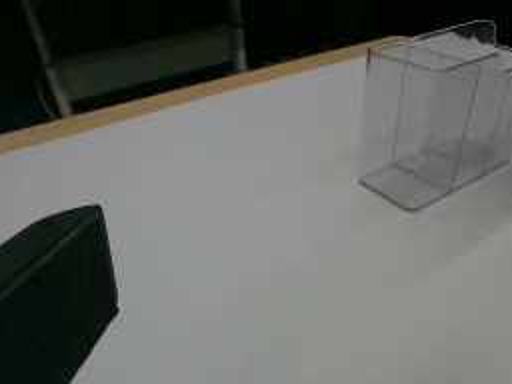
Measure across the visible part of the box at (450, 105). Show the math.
Physical size ≈ 12.4 cm
Edge pixels: (444, 195), (456, 27)
Size in pixels = √((456 - 444)² + (195 - 27)²) = 168 px
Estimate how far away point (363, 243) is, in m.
0.297
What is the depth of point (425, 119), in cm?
28.1
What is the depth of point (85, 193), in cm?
36.0
